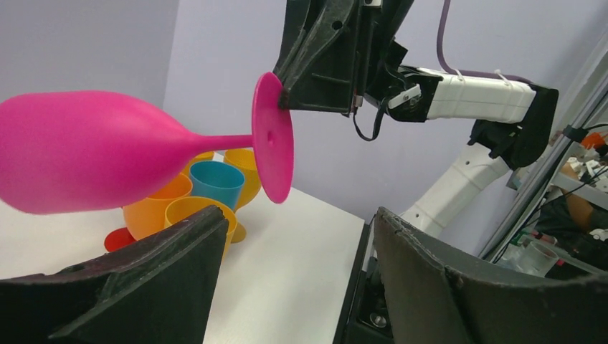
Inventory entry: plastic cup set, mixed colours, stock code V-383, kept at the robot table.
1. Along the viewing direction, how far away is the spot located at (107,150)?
16.9 cm.
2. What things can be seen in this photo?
There is a pink wine-glass-shaped object, some orange, yellow and blue cups, a white table, a white and black robot arm, dark gripper fingers and a cluttered area on the right.
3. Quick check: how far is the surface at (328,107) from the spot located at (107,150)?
15.1 cm.
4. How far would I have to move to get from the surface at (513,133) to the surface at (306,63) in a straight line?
38.3 cm.
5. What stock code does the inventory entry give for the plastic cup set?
The stock code is V-383.
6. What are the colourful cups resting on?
The cups are on the white table.
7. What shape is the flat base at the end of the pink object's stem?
It is a round, flat disc.
